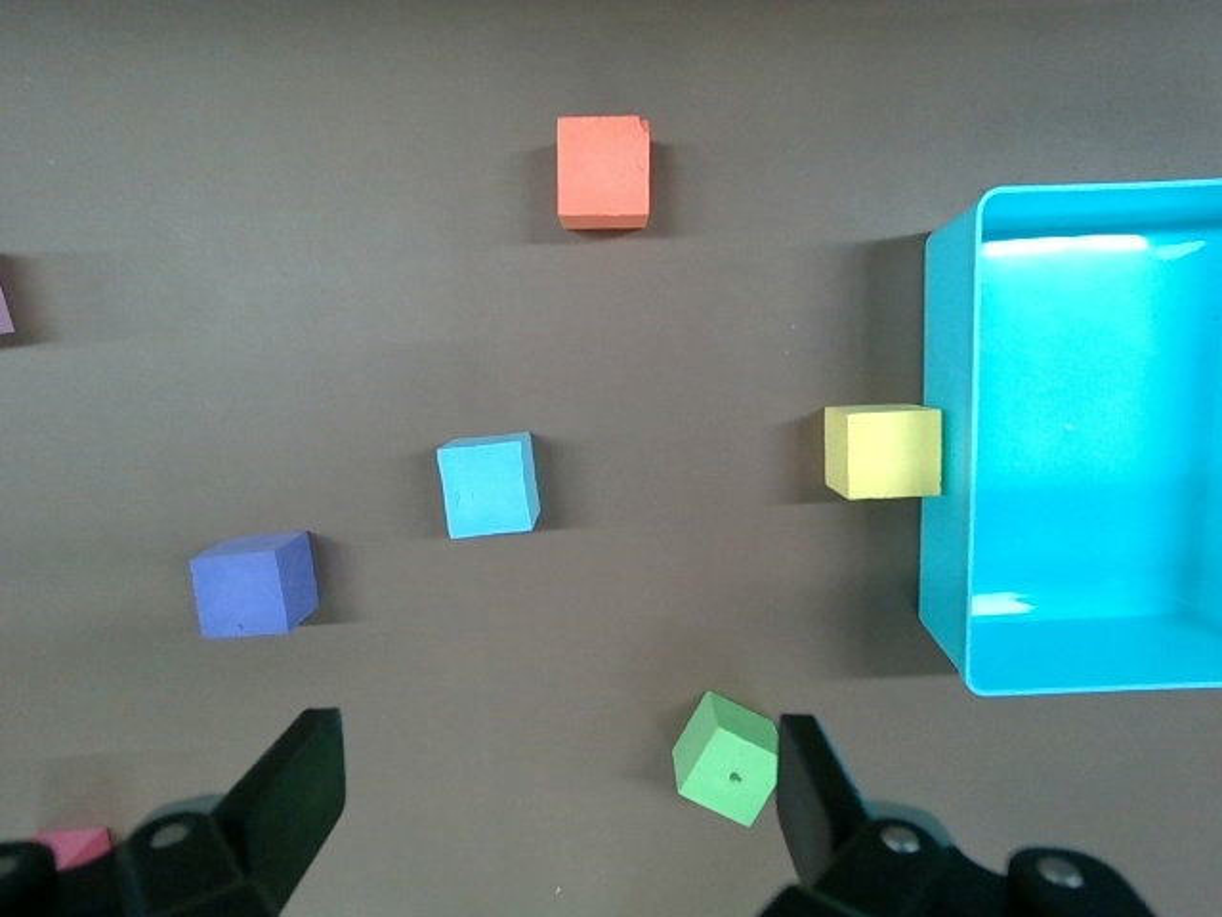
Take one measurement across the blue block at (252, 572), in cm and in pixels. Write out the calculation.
Actual size ≈ 7.0 cm
Opposite edges: (247, 538), (262, 634)
Size in the image = √((262 − 247)² + (634 − 538)²) = 97 px
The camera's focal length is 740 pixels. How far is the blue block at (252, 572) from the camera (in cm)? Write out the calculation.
Distance = focal length × actual size / size in the image = 740 × 7.0 / 97 = 53.4 cm
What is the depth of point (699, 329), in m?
0.544
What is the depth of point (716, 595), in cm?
57.4
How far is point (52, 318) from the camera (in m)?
0.543
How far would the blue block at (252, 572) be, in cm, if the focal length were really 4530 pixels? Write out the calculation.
Distance = focal length × actual size / size in the image = 4530 × 7.0 / 97 = 326.9 cm
